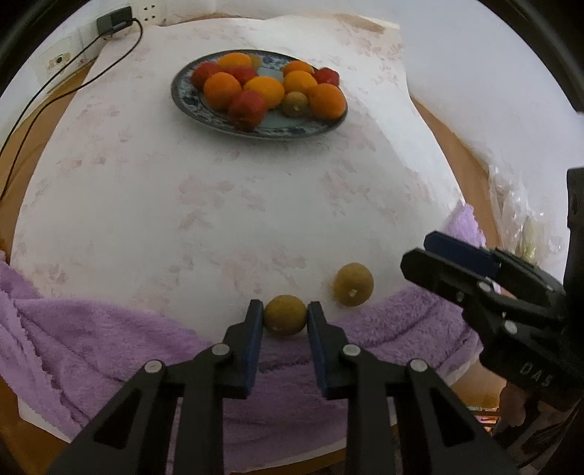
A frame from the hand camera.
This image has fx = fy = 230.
What is the depth value of pixel (290, 168)? Report lengths in centimetres. 16.7 centimeters
What is the depth value of pixel (283, 62)? Report lengths in centimetres. 20.6 centimeters
What is the depth value of pixel (244, 130)? Report lengths in centimetres. 15.4 centimeters
